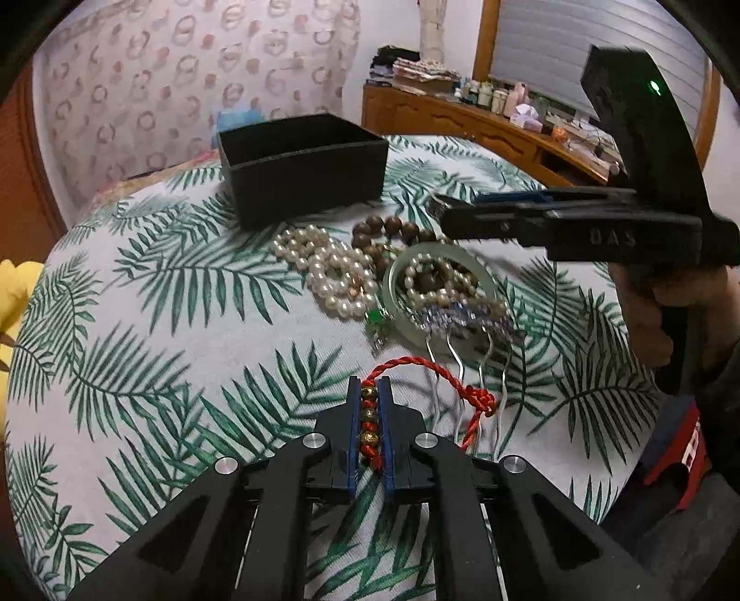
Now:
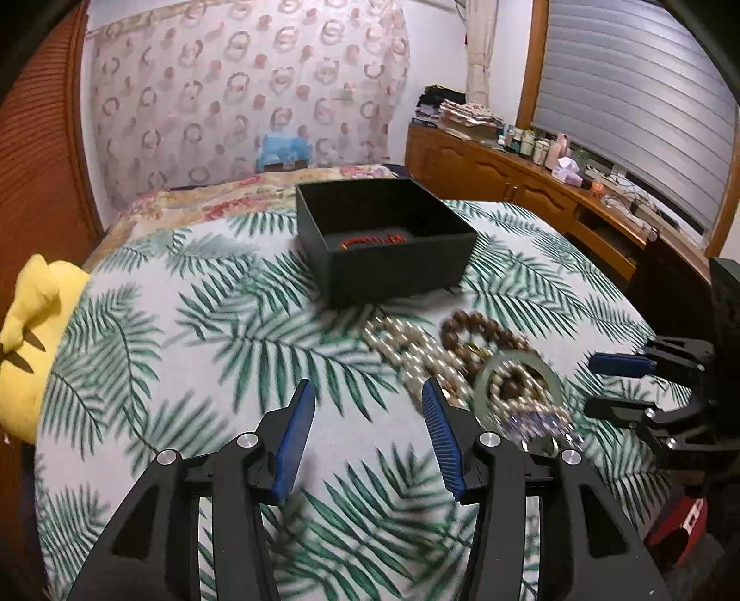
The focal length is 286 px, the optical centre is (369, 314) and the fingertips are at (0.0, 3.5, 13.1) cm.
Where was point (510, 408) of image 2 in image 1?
[426, 298]
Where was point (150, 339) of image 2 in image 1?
[91, 290]
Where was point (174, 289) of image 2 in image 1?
[114, 245]
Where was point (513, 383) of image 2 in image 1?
[432, 276]
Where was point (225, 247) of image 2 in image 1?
[160, 203]
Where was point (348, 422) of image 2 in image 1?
[248, 326]
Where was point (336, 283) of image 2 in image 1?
[242, 202]
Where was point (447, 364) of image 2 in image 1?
[352, 261]
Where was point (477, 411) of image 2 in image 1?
[385, 302]
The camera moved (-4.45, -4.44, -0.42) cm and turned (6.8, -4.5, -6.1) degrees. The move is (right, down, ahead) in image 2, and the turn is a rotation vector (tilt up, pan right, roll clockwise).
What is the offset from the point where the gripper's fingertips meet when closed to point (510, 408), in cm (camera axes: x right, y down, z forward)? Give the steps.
Same point in image 1: (426, 298)
Lens distortion: too large to triangulate
Depth ≈ 15.5 cm
Right of the camera ≈ 8.7 cm
Down from the camera ≈ 5.8 cm
Offset = (right, down, depth) − fingertips = (8.7, 5.8, 15.5) − (0.0, 3.5, 13.1) = (8.7, 2.3, 2.4) cm
Is that point where the fingertips would close? no
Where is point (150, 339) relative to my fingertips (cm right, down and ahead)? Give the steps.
Same point in image 1: (91, 290)
Lens distortion: too large to triangulate
Depth ≈ 17.6 cm
Right of the camera ≈ -17.4 cm
Down from the camera ≈ 2.0 cm
Offset = (right, down, depth) − fingertips = (-17.4, 2.0, 17.6) − (0.0, 3.5, 13.1) = (-17.4, -1.5, 4.5) cm
Is that point where the fingertips would close? no
